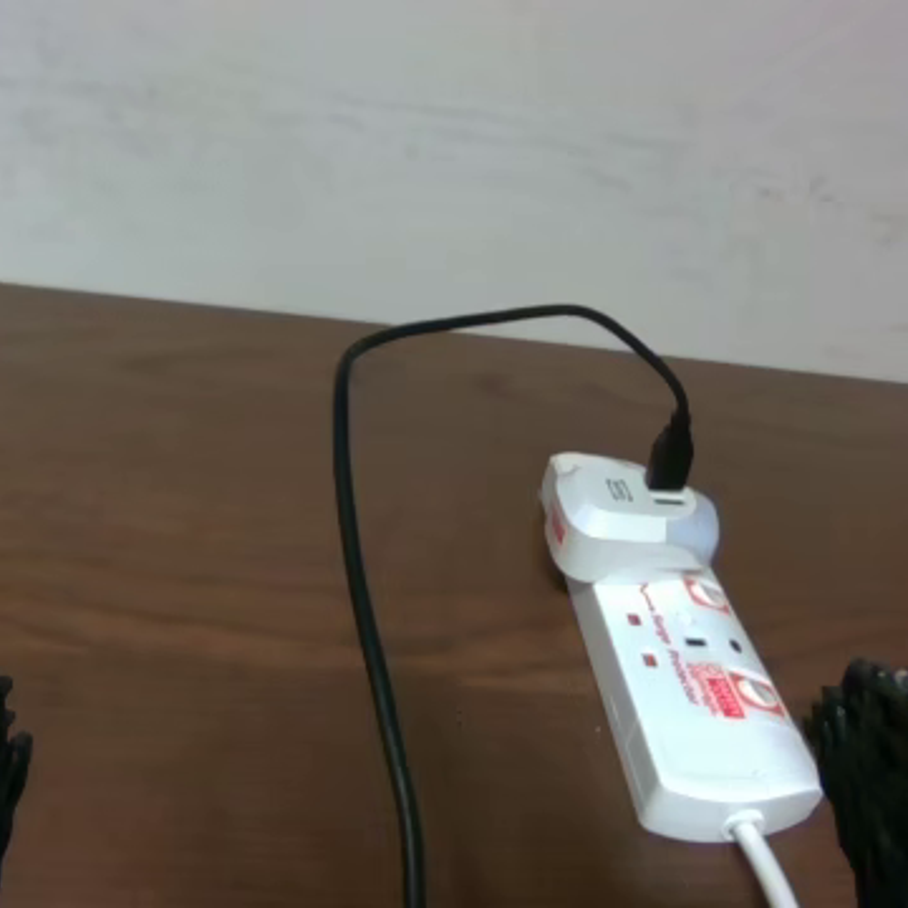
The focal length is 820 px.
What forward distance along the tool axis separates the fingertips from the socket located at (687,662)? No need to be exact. 18 cm
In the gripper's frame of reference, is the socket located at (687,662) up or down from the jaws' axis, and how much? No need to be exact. Down: 13 cm
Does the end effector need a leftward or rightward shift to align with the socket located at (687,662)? Right
